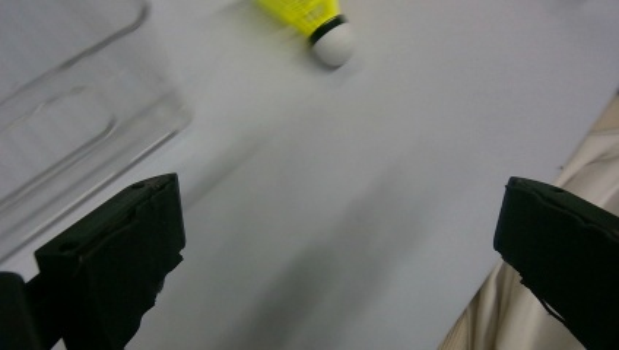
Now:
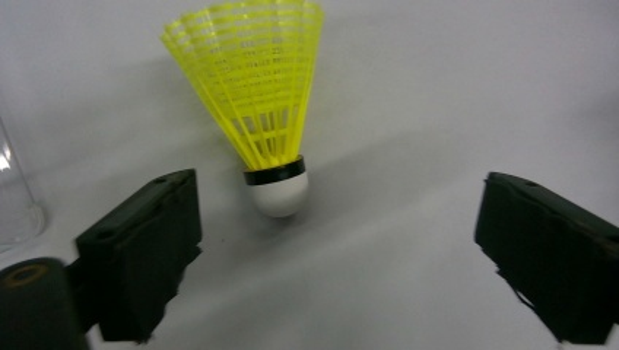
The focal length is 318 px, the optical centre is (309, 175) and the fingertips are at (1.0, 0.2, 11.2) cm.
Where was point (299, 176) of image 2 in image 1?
[342, 26]
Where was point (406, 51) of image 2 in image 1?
out of view
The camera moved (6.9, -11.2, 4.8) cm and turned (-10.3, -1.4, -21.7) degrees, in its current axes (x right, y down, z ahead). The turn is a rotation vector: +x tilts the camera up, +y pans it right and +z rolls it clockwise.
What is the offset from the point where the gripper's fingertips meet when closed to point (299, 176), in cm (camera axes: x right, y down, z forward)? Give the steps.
Match in image 1: (342, 26)
Lens distortion: small
Without the rotation = (342, 26) rotated by (10.3, 1.4, 21.7) degrees = (424, -23)
Disparity in y = -23 - 176 = -199 px
Pixels from centre = -23 - 175 = -198 px
Depth = (focal length * move down - pixels from centre * move ahead) / disparity = (318 * (-11.2) - (-198) * 4.8) / (-199) = (-3561.6 - (-950.4)) / (-199) = -2611.2 / (-199) = 13.1 cm
Right of the camera = (x - centre x) * depth / focal length = (299 - 309) * 13.1 / 318 = -0.4 cm
Down from the camera = (y - centre y) * depth / focal length = (176 - 175) * 13.1 / 318 = 0.0 cm
From the fingertips = (right, down, depth) - fingertips = (-0.4, 0.0, 13.1) - (1.0, 0.2, 11.2) = (-1.4, -0.2, 1.9) cm
If I closed now, would that point be between the fingertips? no
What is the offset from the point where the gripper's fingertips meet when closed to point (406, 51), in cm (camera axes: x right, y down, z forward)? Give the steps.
Match in image 1: out of view, so can't triangulate
Depth by eye: about 17.2 cm
Right of the camera = (x - centre x) * depth / focal length = (406 - 309) * 17.2 / 318 = 5.2 cm
Down from the camera = (y - centre y) * depth / focal length = (51 - 175) * 17.2 / 318 = -6.7 cm
From the fingertips = (right, down, depth) - fingertips = (5.2, -6.7, 17.2) - (1.0, 0.2, 11.2) = (4.2, -6.9, 6.0) cm
If I closed now, would that point be between the fingertips? no
